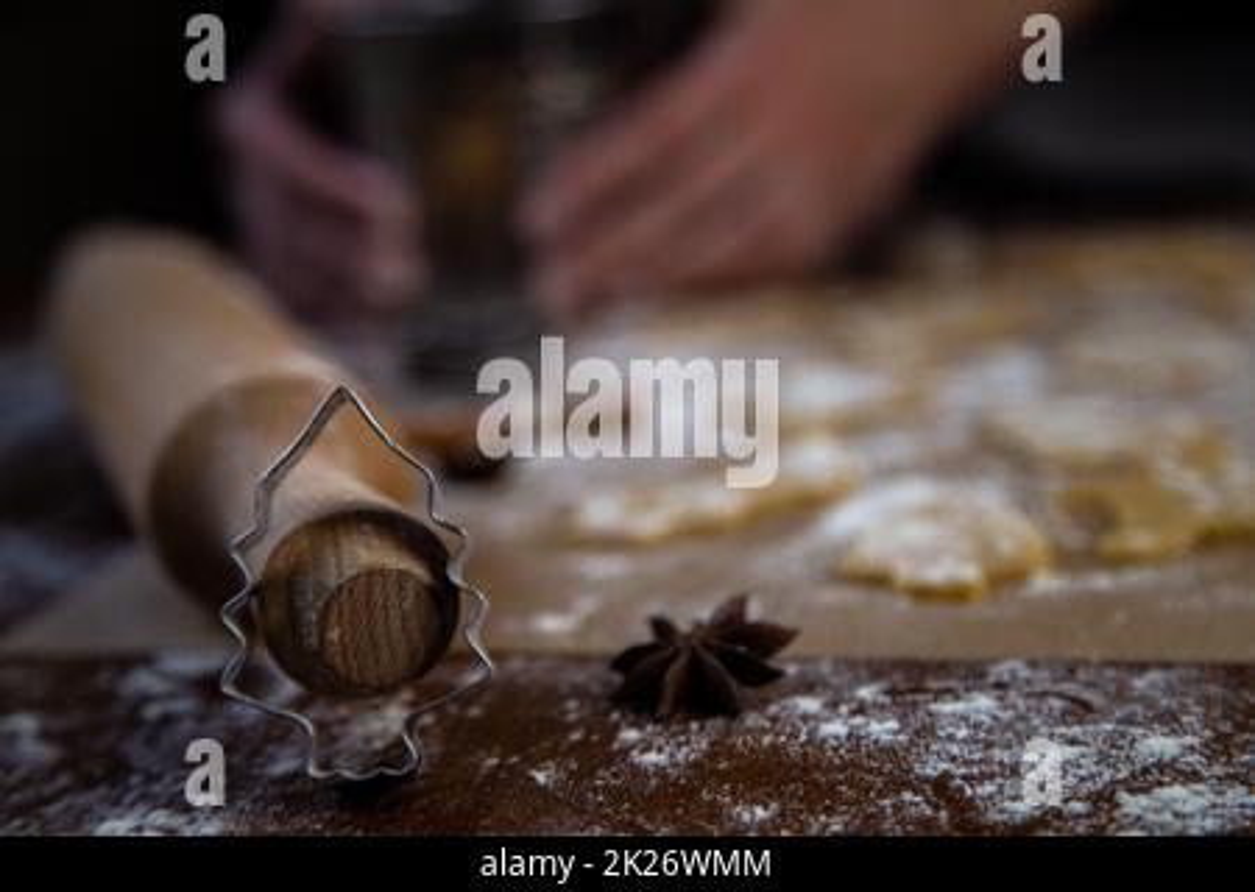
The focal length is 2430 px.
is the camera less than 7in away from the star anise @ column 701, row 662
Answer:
nope
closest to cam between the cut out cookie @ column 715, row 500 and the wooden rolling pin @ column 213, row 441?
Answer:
The wooden rolling pin is in front.
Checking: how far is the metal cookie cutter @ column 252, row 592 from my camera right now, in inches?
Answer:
About 15.3in.
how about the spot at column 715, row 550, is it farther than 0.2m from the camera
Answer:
yep
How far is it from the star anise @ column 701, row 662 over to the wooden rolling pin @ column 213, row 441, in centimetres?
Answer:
Straight line: 10.3cm.
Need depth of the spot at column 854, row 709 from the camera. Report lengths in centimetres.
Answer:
It's 42.0cm away.
